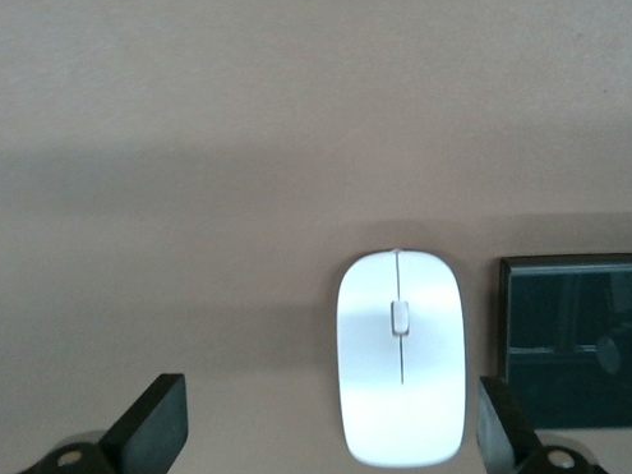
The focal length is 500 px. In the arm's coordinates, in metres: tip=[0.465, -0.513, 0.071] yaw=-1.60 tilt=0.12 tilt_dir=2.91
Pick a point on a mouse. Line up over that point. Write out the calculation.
Mouse: pixel (400, 316)
Going straight down, the gripper lands at: (342, 333)
Gap right in the image ≈ 0.025 m
Gap up in the image ≈ 0.009 m
Image right, in the arm's axes = (cos(yaw), sin(yaw)) = (cos(-1.60), sin(-1.60)) = (-0.029, -1.000)
Image up, in the arm's axes = (-sin(yaw), cos(yaw)) = (1.000, -0.029)
Move = gap right · image right + gap up · image up = 0.025 · (-0.029, -1.000) + 0.009 · (1.000, -0.029) = (0.008, -0.025) m
Target = tip + move = (0.465, -0.513) + (0.008, -0.025) = (0.473, -0.538) m
Length of the move = √(0.008² + (-0.025)²) = 0.026 m
Lined up already (within 0.02 m)? 0.026 ≥ 0.02, so no
